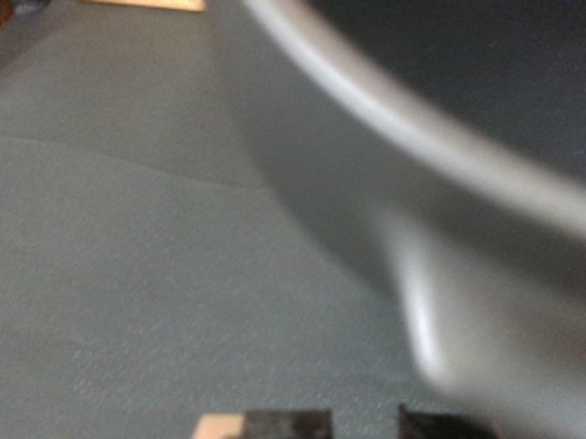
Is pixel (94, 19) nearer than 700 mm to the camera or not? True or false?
true
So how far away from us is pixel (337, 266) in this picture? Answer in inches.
12.3
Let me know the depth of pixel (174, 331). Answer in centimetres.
28.7
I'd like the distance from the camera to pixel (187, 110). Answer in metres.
0.407
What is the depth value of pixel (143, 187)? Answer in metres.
0.353
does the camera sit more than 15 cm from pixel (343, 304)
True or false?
true
